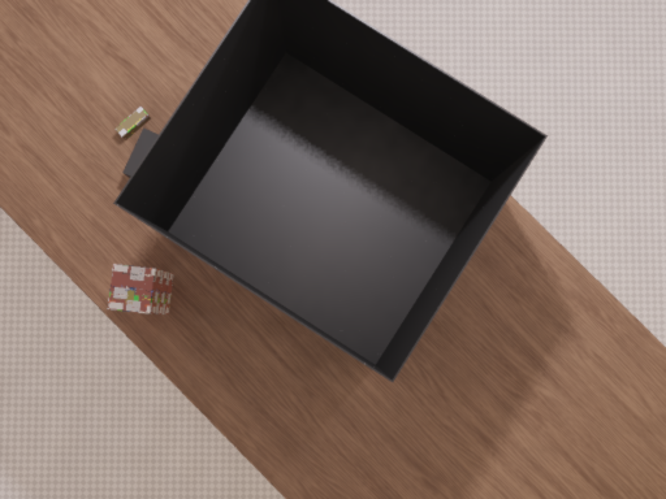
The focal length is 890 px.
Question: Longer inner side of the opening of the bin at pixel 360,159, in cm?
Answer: 37

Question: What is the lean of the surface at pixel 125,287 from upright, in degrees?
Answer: 90

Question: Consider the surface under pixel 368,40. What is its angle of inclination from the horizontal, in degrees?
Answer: 90

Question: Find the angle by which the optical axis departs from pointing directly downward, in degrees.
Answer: 4

